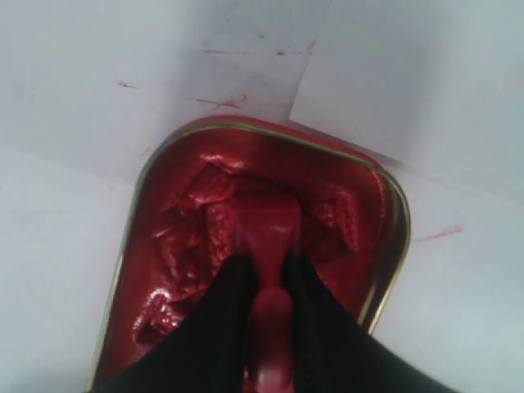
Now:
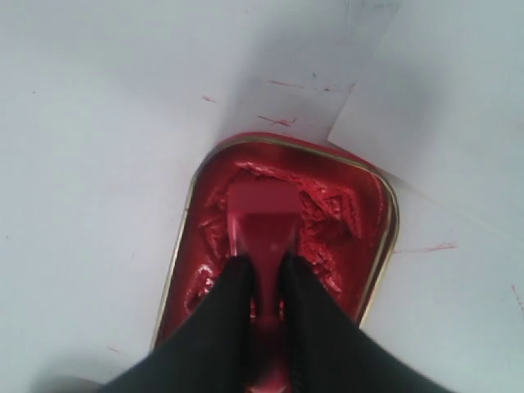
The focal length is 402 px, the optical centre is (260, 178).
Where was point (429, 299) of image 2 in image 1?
[449, 307]
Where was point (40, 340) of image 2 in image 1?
out of view
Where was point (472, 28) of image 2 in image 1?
out of view
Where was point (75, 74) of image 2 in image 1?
out of view
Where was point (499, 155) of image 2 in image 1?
out of view
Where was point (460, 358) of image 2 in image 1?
[492, 369]
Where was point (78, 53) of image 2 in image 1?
out of view
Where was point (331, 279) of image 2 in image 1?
hidden
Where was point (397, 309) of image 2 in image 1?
[410, 326]
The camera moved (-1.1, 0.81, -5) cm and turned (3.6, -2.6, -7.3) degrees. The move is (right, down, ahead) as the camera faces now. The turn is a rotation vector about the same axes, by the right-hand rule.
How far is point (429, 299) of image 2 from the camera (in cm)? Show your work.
Same point in image 1: (449, 307)
Lens distortion: small
Corrected for the turn = (449, 307) rotated by (-3.6, 2.6, 7.3) degrees = (456, 364)
Disparity in y = 364 - 299 = 65 px
Pixels from centre = 364 - 178 = 186 px
Depth = (focal length × move down - pixels from centre × move ahead) / disparity = (402 × 0.81 - 186 × (-5)) / 65 = (325.62 - (-930)) / 65 = 1255.62 / 65 = 19.3 cm
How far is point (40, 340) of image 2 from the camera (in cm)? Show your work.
Same point in image 1: out of view, so can't triangulate
Depth ≈ 19.7 cm
